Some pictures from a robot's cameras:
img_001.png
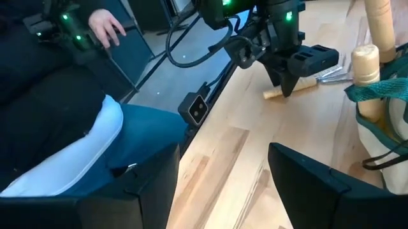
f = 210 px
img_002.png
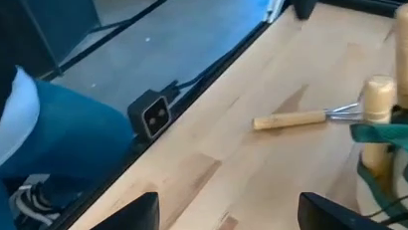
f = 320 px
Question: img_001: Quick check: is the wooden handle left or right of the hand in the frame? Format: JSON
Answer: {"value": "right"}

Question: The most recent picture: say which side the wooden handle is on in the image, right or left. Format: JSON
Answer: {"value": "right"}

